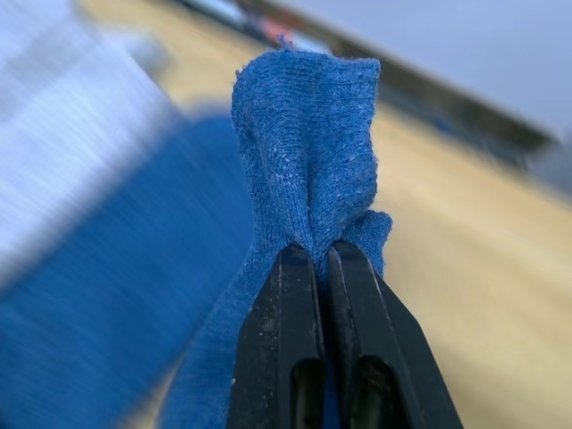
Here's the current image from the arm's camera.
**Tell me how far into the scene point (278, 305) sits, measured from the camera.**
around 6.9 cm

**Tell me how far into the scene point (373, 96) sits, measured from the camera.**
around 11.1 cm

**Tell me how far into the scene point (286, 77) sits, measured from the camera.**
around 10.5 cm

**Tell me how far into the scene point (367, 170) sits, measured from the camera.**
around 10.4 cm

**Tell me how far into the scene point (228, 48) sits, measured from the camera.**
around 21.7 cm

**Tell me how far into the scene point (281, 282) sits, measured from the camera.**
around 7.5 cm

